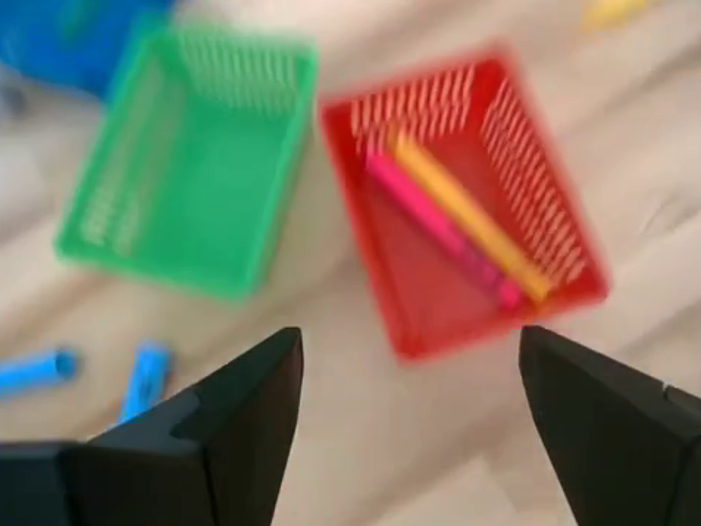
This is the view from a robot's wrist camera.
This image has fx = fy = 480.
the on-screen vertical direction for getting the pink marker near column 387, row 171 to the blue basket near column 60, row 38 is up
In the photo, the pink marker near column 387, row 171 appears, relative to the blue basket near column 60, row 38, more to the right.
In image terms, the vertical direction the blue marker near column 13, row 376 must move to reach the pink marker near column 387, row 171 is up.
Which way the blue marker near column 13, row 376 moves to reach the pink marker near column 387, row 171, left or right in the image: right.
